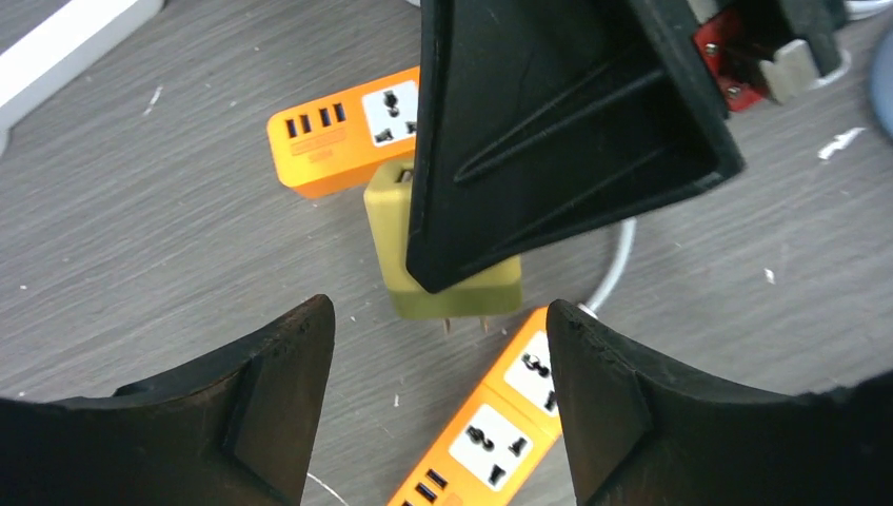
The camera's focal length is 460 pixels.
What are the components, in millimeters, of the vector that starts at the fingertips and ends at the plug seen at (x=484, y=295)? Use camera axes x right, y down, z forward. (14, -6, -15)
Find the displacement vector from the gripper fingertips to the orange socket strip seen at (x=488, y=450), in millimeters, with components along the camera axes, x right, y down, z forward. (25, 85, 91)
